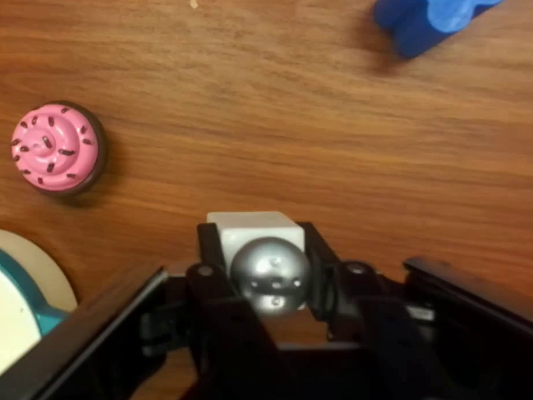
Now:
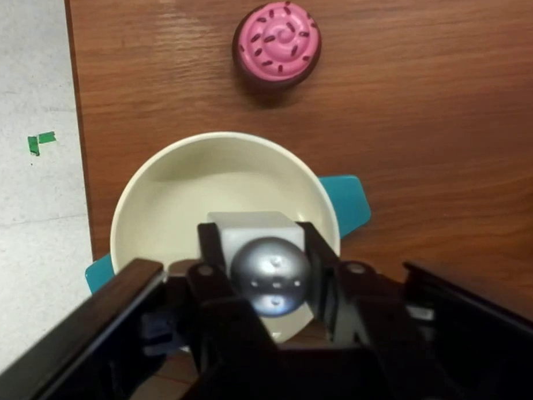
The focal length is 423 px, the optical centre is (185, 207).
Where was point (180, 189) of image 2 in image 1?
out of view
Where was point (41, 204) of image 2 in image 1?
out of view
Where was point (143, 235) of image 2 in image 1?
out of view
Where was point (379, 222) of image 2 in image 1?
hidden
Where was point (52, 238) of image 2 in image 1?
hidden
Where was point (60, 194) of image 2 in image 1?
hidden
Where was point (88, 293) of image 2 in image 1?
hidden
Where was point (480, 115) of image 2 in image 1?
hidden
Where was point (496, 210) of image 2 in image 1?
hidden
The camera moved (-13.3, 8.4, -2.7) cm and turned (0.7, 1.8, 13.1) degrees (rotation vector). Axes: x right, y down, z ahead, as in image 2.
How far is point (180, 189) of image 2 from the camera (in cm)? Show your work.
Same point in image 1: out of view, so can't triangulate
Estimated depth: about 28.7 cm
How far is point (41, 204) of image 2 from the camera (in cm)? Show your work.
Same point in image 1: out of view, so can't triangulate
Estimated depth: about 105.2 cm
